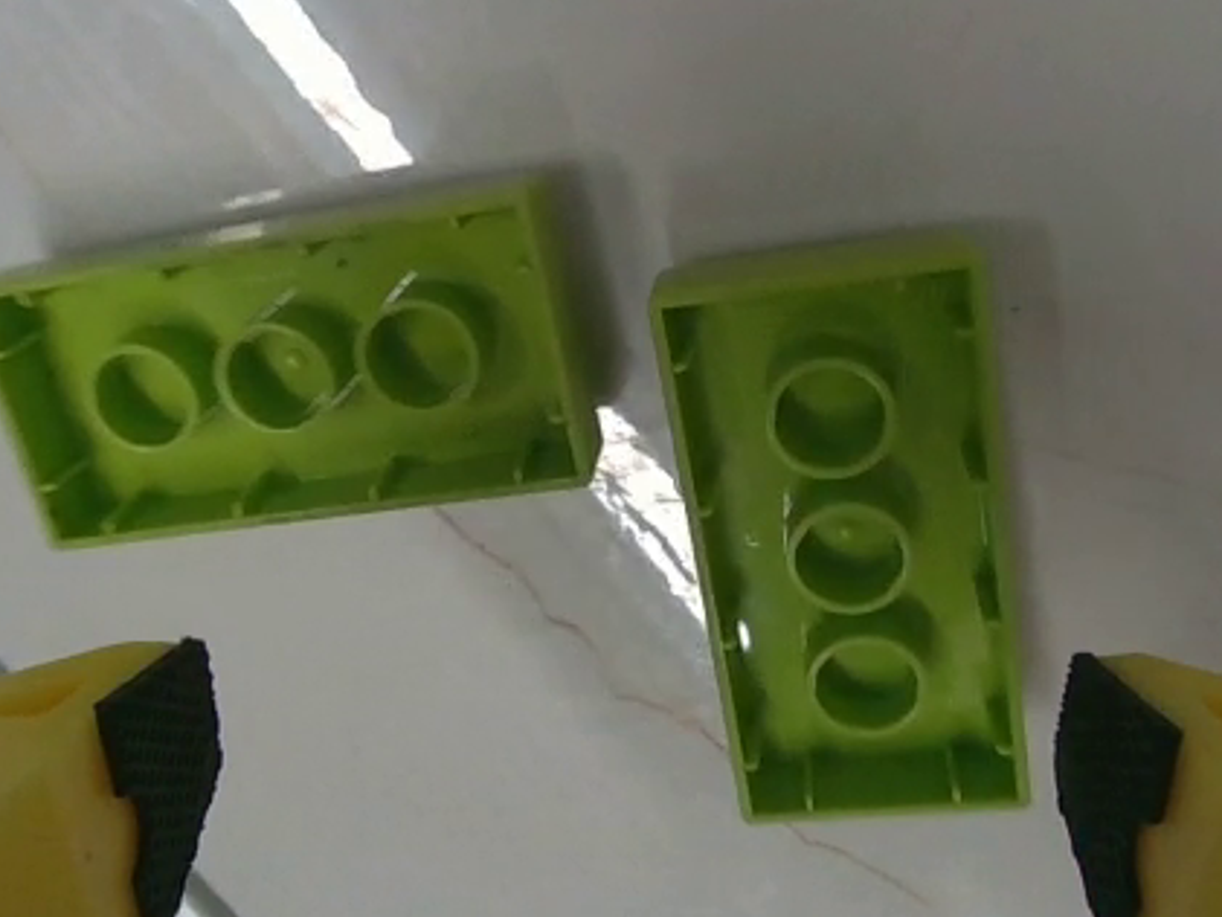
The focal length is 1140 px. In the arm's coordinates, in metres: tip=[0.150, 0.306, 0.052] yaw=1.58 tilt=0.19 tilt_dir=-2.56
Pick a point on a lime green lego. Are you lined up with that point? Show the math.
Lime green lego: at (831, 372)
Where the gripper would land: (670, 484)
Gap right in the image ~ 0.016 m
Gap up in the image ~ 0.019 m
Image right, in the arm's axes = (cos(yaw), sin(yaw)) = (cos(1.58), sin(1.58)) = (-0.009, 1.000)
Image up, in the arm's axes = (-sin(yaw), cos(yaw)) = (-1.000, -0.009)
Move = gap right * image right + gap up * image up = 0.016 * (-0.009, 1.000) + 0.019 * (-1.000, -0.009) = (-0.019, 0.016) m
Target = tip + move = (0.150, 0.306) + (-0.019, 0.016) = (0.131, 0.322) m
Distance to move = sqrt((-0.019)**2 + 0.016**2) = 0.025 m
Lined up (within 0.02 m)? 0.025 >= 0.02, so no
